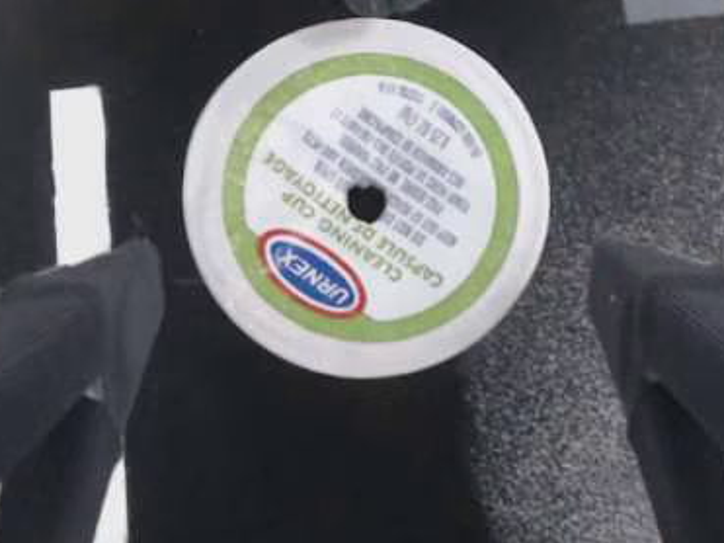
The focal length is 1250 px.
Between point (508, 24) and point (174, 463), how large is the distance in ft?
0.300

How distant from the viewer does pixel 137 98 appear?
8.26 inches

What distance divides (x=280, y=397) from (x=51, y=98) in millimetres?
64

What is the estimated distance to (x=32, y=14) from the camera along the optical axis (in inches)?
8.37

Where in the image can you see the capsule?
(365, 204)

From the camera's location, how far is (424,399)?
0.661ft

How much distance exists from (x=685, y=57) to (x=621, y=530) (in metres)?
0.079

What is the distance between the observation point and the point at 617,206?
0.206 m

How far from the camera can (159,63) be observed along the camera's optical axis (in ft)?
0.691

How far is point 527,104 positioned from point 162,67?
0.062 meters

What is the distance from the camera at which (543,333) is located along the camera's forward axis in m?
0.203

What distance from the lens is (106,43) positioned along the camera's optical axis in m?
0.211

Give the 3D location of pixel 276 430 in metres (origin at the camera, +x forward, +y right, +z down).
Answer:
(0.201, -0.014, 0.025)

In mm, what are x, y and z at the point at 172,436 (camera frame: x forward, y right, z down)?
(201, -30, 26)

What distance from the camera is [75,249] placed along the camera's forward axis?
206 mm
